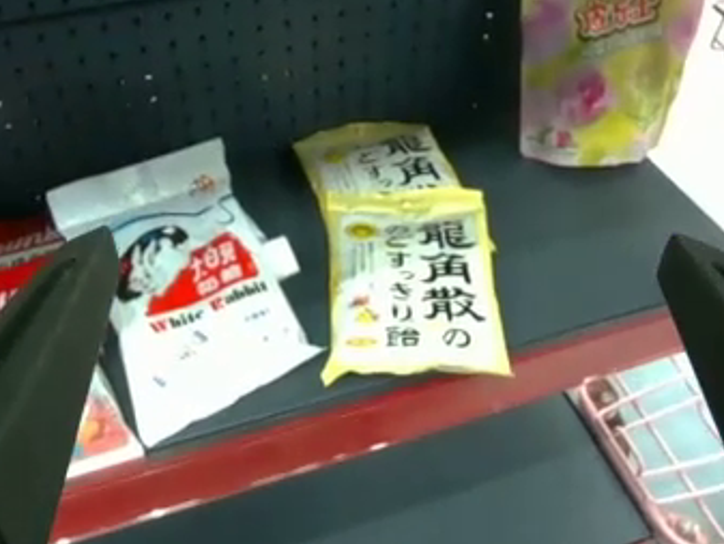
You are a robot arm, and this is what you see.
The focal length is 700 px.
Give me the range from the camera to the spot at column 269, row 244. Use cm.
54.5 centimeters
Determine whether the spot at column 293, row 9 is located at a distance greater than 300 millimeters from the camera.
yes
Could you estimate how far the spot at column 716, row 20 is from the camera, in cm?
66.9 centimeters
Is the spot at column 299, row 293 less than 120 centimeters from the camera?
yes
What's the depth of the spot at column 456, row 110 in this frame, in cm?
71.7 centimeters
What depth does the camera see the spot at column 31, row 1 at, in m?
0.508 meters
